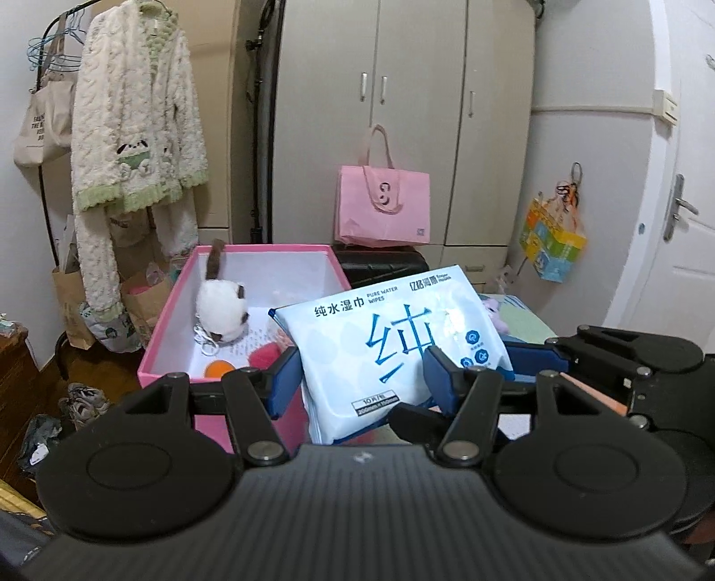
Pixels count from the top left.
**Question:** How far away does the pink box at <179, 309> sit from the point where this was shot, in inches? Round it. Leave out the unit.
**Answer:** 14

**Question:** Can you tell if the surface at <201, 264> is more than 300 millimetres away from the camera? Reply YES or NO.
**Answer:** YES

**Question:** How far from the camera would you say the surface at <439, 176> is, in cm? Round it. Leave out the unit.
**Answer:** 122

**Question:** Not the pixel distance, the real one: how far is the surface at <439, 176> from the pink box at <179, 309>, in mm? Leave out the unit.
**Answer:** 1098

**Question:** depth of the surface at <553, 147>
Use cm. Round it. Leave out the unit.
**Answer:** 109

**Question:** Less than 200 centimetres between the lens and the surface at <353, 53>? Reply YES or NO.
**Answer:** YES

